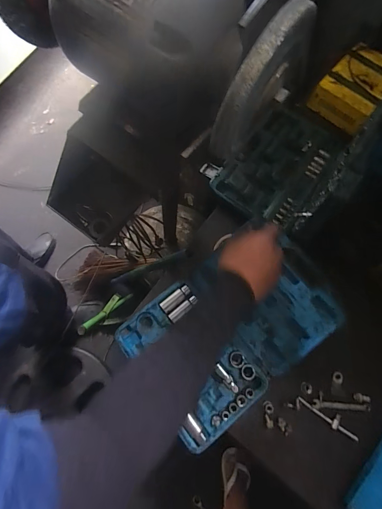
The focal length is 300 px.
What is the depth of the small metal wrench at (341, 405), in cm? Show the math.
Edges: (312, 404), (370, 408)
True size across the view ≈ 10.4 cm
Size in the image = √((370 − 312)² + (408 − 404)²) = 58 px
Distance from the camera = focal length × true size ÷ size in the image = 300 × 10.4 ÷ 58 = 53.8 cm
